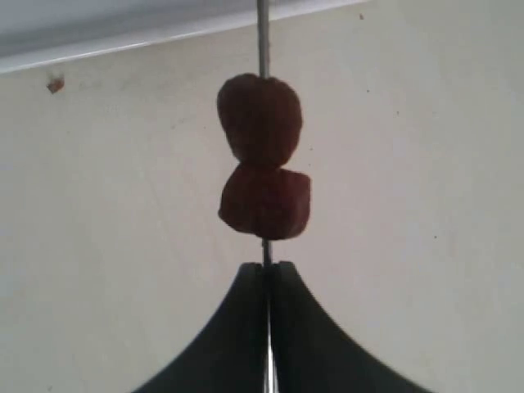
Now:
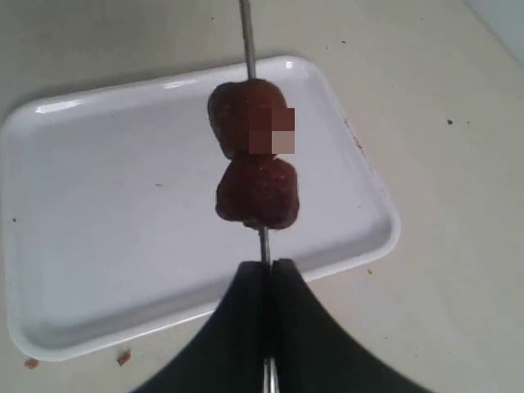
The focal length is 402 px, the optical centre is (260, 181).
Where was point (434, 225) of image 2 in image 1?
out of view
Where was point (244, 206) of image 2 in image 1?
moved
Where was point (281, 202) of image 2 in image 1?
moved
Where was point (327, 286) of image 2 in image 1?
[308, 30]
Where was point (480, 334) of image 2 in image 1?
[469, 99]
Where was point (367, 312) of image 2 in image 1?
[350, 64]
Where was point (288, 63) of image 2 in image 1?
out of view
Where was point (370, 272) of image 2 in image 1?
[362, 19]
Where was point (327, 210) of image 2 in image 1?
out of view
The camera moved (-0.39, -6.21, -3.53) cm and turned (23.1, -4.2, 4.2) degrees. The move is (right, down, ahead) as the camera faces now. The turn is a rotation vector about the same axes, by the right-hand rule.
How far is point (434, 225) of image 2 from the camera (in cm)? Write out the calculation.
Match in image 1: out of view, so can't triangulate
Depth by eye ≈ 30.0 cm
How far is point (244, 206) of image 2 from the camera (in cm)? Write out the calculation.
Match in image 1: it moved, so can't triangulate
Depth by eye ≈ 10.0 cm
